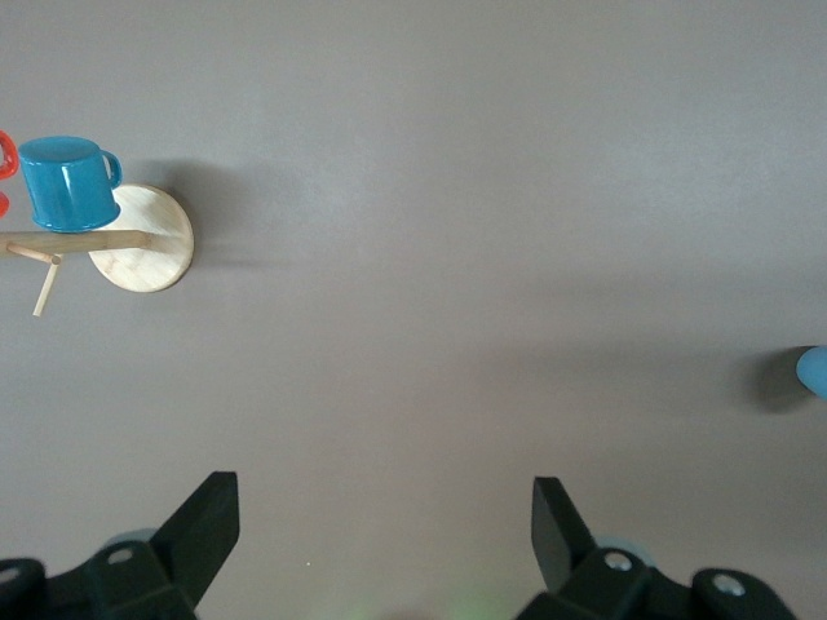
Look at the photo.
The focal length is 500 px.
Q1. Does aligning the hand with the red mug involve moving right?
A1. Nope

Q2. Is it an upward or downward move in the gripper's image to point at the red mug?
A2. Shift up, then it points at the red mug.

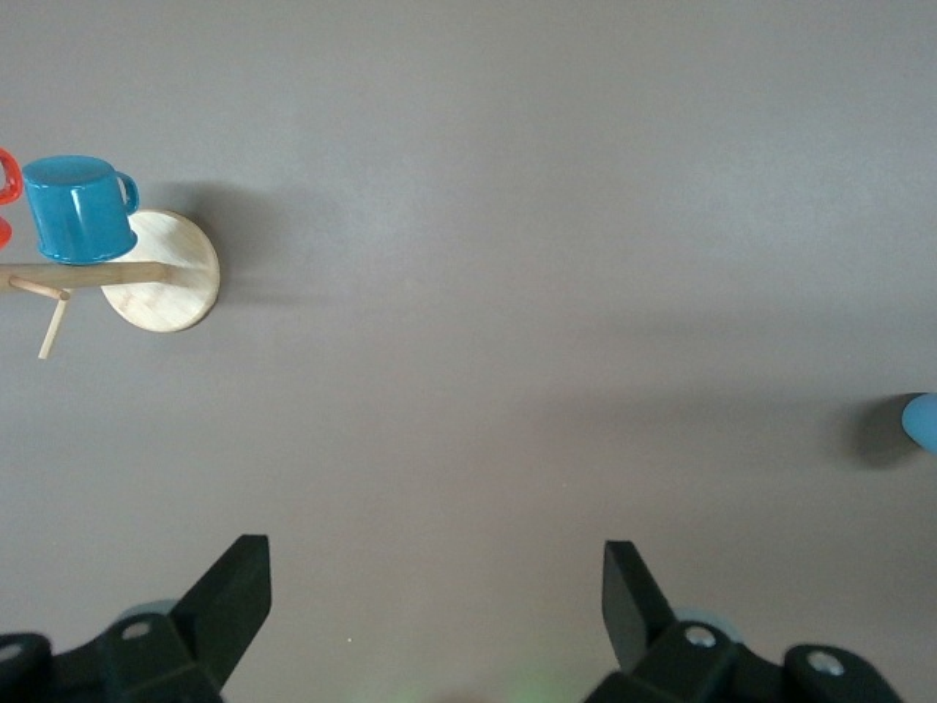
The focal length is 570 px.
Q3. Does aligning the hand with the red mug involve moving right?
A3. Nope

Q4. Is it an upward or downward move in the gripper's image to point at the red mug?
A4. Shift up, then it points at the red mug.

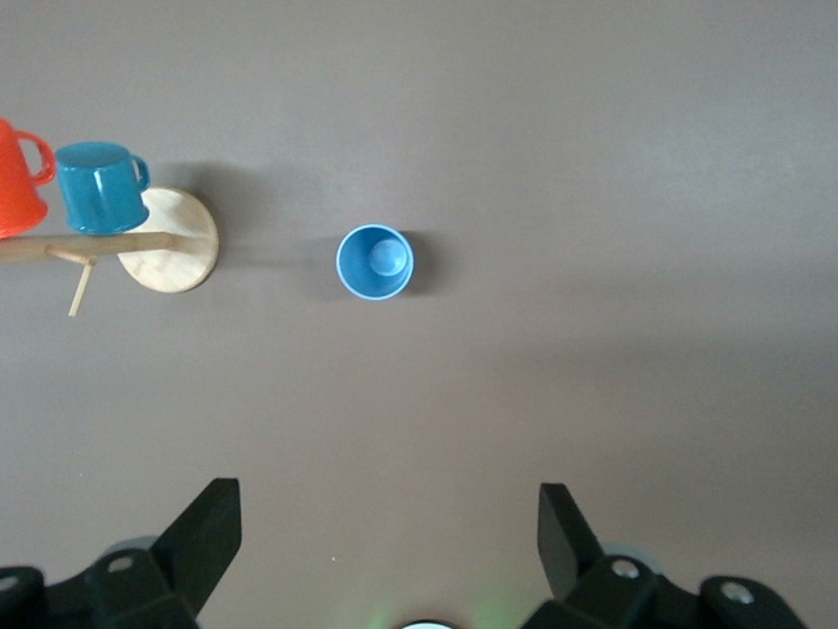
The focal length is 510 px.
Q5. Does aligning the hand with the orange mug involve moving right?
A5. Nope

Q6. Is it an upward or downward move in the gripper's image to point at the orange mug?
A6. Shift up, then it points at the orange mug.

